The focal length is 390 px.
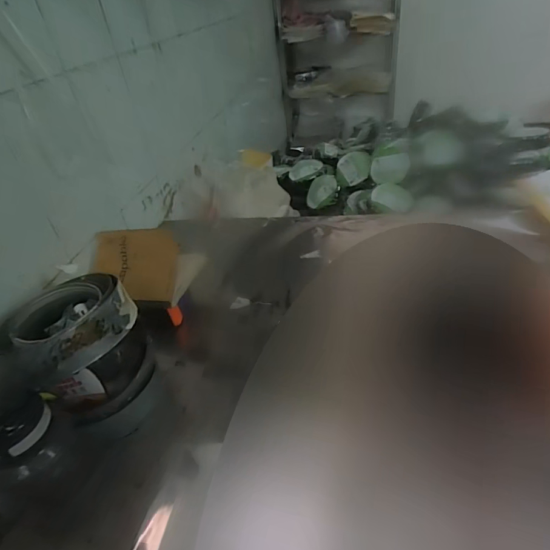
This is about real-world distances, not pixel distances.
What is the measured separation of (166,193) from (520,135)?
4.486ft

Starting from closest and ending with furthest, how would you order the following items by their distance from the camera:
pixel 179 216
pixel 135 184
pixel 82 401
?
pixel 82 401
pixel 135 184
pixel 179 216

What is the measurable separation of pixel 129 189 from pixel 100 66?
0.906 ft

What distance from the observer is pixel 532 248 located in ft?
2.591

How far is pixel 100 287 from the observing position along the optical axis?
56.3 centimetres

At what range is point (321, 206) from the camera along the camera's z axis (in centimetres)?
156.8

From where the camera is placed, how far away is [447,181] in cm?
162.9

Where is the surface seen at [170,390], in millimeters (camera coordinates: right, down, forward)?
(-170, 186, 655)

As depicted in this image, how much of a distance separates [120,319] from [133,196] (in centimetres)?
52.1

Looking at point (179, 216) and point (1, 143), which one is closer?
point (1, 143)

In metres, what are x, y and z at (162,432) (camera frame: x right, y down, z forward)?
(-0.169, 0.236, 0.611)

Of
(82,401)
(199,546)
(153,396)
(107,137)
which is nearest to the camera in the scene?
(82,401)

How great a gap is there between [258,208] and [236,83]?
878 millimetres

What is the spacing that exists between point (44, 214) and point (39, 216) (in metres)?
0.014

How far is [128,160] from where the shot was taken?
0.965 m

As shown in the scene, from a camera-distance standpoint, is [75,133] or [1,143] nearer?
[1,143]

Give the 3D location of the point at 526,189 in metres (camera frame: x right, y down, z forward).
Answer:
(0.598, -0.206, 0.899)

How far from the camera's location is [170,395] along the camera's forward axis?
650 mm

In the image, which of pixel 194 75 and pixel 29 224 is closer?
pixel 29 224

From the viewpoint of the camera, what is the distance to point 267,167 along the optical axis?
143.5 cm

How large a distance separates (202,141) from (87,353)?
3.491 ft

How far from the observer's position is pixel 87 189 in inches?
33.04

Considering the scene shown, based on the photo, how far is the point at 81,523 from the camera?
1.702 feet
